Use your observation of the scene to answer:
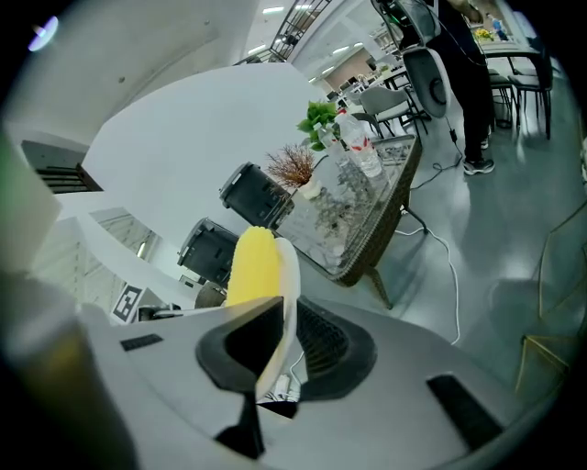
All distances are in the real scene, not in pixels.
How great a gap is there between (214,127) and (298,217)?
190.8 centimetres

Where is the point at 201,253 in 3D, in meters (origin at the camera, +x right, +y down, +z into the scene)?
(-0.959, 0.238, 1.303)

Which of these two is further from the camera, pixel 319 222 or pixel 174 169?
pixel 174 169

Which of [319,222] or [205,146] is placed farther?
[205,146]

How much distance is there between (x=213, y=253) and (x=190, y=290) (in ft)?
1.837

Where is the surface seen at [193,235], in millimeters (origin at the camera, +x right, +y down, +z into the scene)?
(-1013, 42, 1242)

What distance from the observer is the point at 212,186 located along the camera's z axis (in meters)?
1.690

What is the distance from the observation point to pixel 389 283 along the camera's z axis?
0.725m

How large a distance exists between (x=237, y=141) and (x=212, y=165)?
470mm

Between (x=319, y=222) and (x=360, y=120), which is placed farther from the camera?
(x=360, y=120)

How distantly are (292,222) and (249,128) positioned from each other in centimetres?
180.3

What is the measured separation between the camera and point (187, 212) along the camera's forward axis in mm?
1668

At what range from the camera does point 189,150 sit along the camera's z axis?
56.84 inches

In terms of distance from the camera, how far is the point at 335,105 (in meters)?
0.481

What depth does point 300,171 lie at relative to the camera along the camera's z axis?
1.774 feet

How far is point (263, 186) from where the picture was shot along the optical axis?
4.789ft

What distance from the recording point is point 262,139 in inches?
68.82

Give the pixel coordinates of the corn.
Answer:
(252,265)
